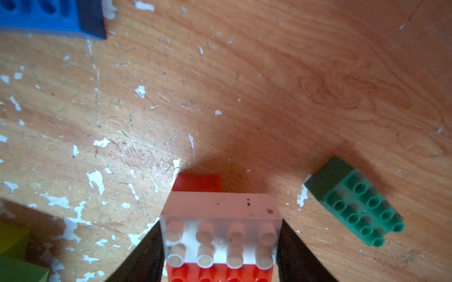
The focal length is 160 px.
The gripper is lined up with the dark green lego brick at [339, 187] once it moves eight centimetres to the right and one centimetre up.
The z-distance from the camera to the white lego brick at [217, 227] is eight centimetres.
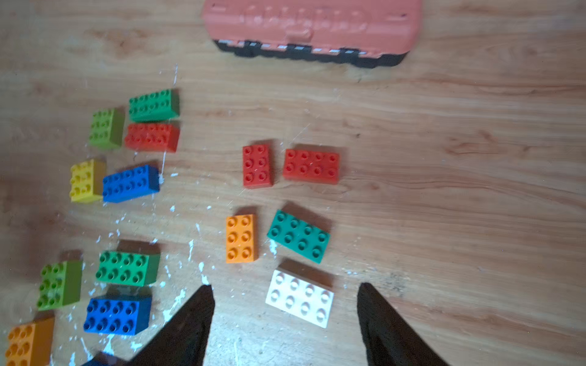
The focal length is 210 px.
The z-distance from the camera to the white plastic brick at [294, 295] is twenty-one centimetres.
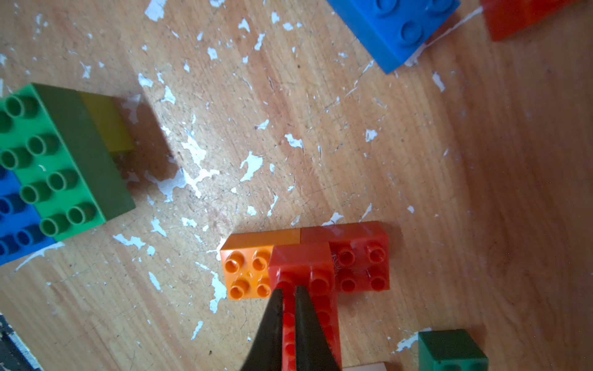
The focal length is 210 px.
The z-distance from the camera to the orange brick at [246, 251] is twelve centimetres.
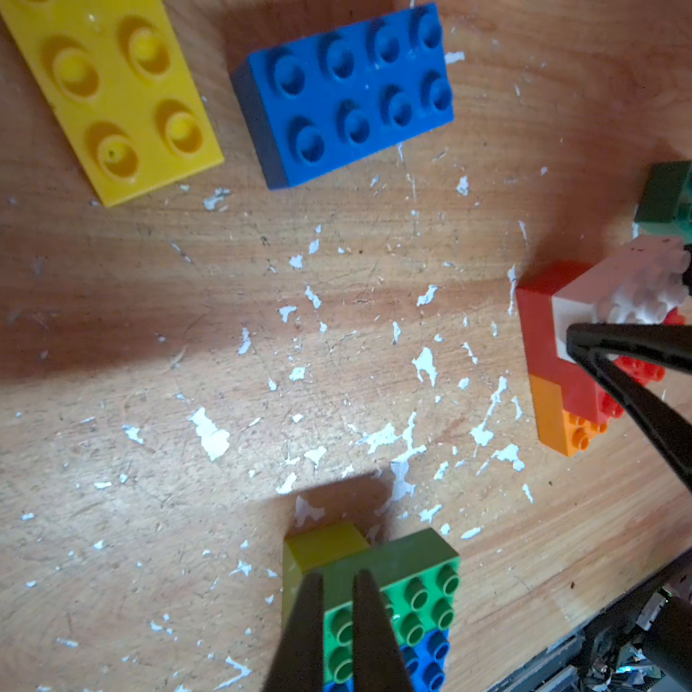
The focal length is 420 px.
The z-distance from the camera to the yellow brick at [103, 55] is nine centimetres.
